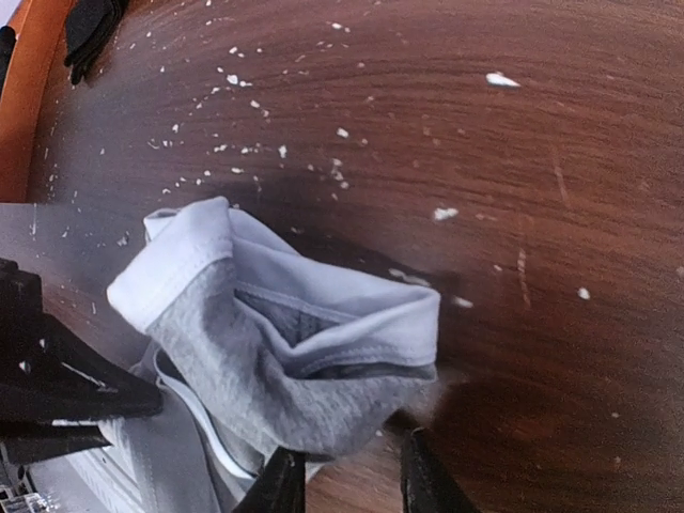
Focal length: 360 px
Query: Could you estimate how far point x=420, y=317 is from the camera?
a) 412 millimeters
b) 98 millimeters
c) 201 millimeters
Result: b
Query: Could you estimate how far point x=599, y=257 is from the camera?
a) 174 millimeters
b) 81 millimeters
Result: b
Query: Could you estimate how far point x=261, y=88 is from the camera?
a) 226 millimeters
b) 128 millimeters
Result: b
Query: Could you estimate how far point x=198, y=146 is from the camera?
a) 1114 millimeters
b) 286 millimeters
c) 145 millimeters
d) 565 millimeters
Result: c
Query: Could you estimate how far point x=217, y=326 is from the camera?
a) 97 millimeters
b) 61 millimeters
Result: a
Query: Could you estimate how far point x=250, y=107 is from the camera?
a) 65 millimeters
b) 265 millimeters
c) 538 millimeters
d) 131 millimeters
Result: d
